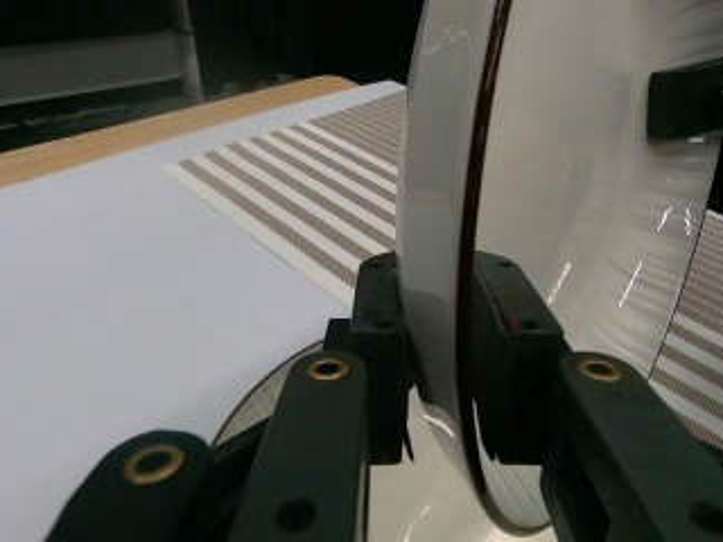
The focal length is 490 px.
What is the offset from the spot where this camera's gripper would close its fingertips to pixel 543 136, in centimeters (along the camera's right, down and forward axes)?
(4.1, -4.9, 3.6)

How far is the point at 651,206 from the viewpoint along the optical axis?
18.7cm

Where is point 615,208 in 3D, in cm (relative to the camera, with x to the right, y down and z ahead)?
(9.9, -2.4, 18.6)

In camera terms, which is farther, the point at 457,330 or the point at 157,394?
the point at 157,394

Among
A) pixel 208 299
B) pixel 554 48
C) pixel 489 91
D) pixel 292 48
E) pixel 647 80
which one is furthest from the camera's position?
pixel 292 48

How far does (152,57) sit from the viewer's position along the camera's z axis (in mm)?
1564

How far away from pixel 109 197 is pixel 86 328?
131 mm

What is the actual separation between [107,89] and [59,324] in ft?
5.07

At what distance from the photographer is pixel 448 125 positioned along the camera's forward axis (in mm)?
66

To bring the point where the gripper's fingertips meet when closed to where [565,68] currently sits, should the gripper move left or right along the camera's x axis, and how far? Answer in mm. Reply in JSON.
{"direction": "right", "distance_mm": 44}

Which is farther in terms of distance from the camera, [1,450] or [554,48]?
[1,450]

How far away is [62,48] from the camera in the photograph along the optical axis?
4.612 feet

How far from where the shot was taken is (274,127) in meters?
0.46

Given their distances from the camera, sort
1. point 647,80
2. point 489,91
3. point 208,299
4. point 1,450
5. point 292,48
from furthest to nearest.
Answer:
1. point 292,48
2. point 208,299
3. point 1,450
4. point 647,80
5. point 489,91

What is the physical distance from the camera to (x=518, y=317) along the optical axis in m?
0.08

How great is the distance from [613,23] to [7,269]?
33.2 cm

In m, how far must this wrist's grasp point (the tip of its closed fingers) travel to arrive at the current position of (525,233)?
0.07

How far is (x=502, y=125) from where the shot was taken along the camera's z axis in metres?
0.12

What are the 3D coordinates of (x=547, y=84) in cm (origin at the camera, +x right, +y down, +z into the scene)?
(5.2, -5.2, 13.5)

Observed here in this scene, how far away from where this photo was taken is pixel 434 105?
0.07 m

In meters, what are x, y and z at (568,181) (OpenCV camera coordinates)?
(0.073, -0.032, 0.170)

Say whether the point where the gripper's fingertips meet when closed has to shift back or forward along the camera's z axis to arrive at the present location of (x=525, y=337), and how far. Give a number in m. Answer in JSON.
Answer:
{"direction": "back", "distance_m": 0.040}

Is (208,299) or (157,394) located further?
(208,299)

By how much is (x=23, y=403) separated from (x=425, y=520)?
0.19 m

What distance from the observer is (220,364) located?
0.26m

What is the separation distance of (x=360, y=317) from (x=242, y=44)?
6.069ft

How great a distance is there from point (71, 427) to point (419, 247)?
0.711 ft
